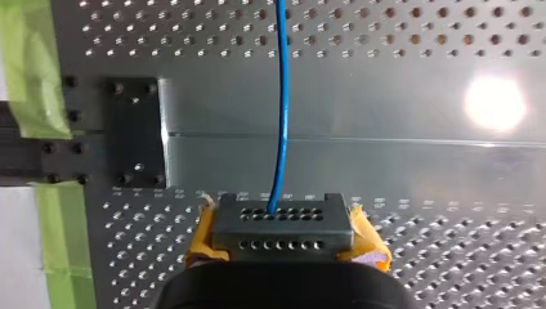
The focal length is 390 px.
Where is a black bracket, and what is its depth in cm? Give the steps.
Position in the image: (133, 119)
Edge pixels: (130, 78), (138, 187)
Apparent span = √((138 − 130)² + (187 − 78)²) = 109 px
Real span ≈ 9.7 cm
Distance = focal length × real span ÷ apparent span = 390 × 9.7 ÷ 109 = 34.7 cm
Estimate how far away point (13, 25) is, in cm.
33.8
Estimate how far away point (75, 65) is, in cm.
34.1
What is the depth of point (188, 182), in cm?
35.3
